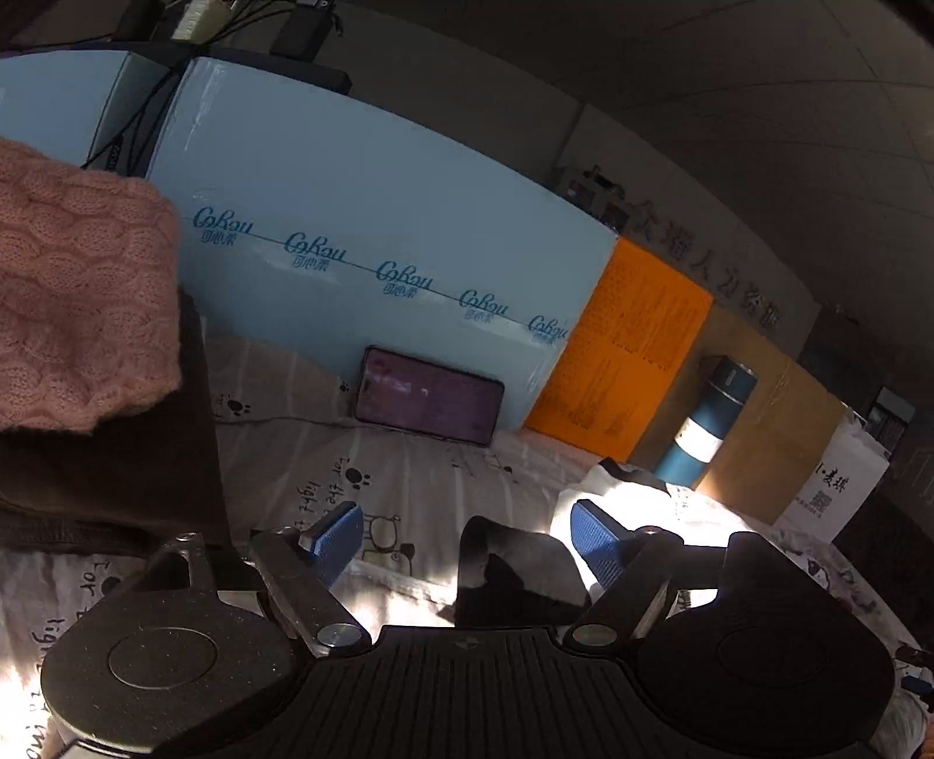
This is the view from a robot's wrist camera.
* **the dark brown garment distance to camera:** 156 mm
* **the phone/the light blue box at x=379, y=205 closer to camera:** the light blue box
* **the blue cylinder camera distance:** 526 mm
* **object width the phone:** 71 mm
* **shallower of the printed bedsheet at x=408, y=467 and the orange box at x=630, y=345:** the printed bedsheet
